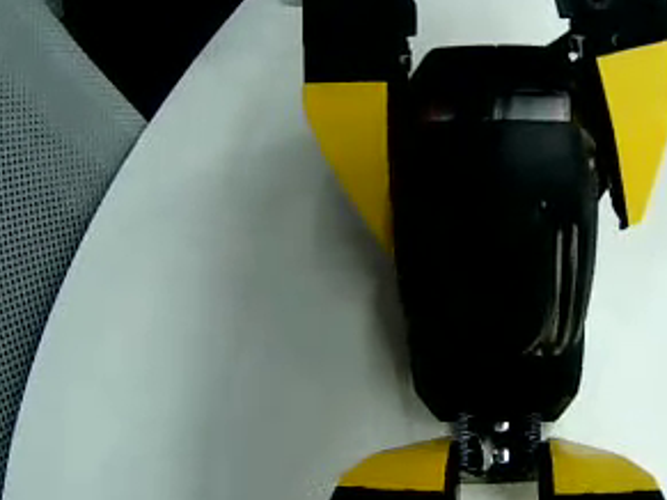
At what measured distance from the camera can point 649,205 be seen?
0.16 meters

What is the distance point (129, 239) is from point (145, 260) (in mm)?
21

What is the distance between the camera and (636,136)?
91 mm

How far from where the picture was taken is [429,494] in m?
0.08

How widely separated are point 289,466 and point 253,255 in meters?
0.09

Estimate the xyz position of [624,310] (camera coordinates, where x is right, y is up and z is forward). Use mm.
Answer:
(94, -22, 138)

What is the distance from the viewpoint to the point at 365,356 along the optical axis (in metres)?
0.16

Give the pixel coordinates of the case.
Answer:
[491,225]

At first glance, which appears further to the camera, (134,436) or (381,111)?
(134,436)

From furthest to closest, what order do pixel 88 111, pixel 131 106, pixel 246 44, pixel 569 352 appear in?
pixel 246 44 → pixel 131 106 → pixel 88 111 → pixel 569 352

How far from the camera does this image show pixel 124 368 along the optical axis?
184 mm

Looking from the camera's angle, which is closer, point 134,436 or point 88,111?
point 134,436

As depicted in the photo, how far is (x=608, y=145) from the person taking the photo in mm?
96

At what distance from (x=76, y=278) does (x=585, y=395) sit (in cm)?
23.1

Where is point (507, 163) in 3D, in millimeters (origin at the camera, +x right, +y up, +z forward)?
(32, 16, 85)

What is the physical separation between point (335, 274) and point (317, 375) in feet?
0.13

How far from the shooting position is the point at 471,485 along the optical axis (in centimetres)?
12.3

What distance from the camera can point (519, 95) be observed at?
0.09m
